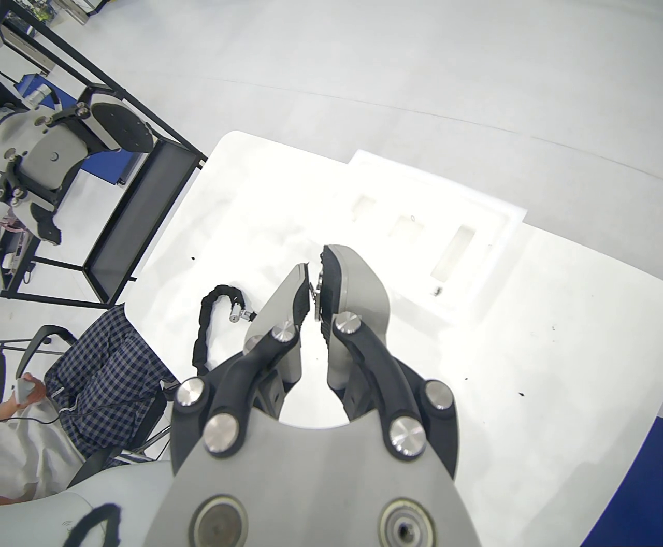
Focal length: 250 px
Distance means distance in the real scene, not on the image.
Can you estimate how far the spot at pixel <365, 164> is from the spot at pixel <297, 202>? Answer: 6.6 in
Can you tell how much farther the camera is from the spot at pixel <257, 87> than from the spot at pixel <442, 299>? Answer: 50.8 in
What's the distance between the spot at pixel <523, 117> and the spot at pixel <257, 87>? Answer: 62.8 in
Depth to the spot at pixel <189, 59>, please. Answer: 83.0 in
